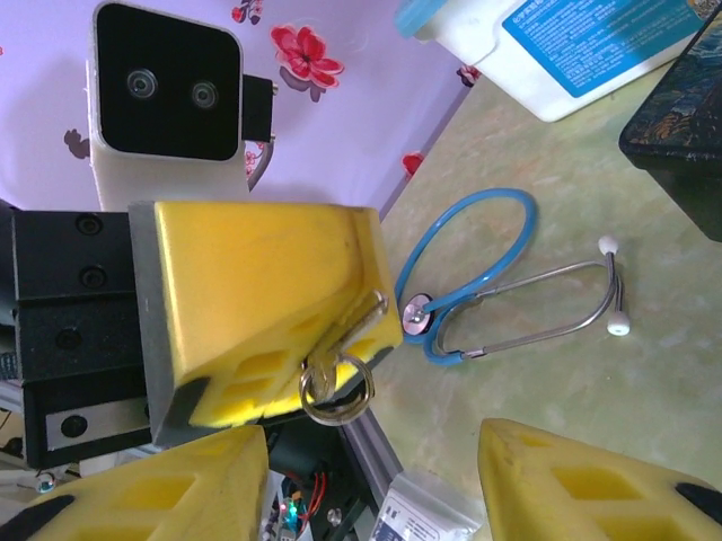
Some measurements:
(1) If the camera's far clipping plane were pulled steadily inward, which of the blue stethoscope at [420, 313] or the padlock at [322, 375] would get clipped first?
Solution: the blue stethoscope
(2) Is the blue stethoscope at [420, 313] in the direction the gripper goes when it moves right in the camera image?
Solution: yes
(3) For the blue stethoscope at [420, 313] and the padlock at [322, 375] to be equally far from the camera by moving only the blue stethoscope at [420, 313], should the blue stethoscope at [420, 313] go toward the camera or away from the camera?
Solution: toward the camera
